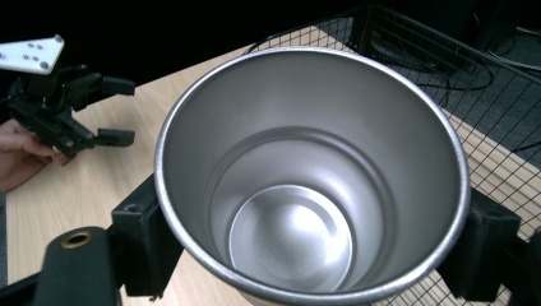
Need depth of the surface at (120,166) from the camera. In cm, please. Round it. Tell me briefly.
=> It's 39 centimetres away.
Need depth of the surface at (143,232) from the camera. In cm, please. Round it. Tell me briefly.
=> It's 6 centimetres away.
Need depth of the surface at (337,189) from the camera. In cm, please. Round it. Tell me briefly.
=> It's 12 centimetres away.
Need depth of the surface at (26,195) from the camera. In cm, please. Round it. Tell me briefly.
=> It's 37 centimetres away.
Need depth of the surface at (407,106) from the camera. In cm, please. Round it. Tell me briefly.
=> It's 8 centimetres away.
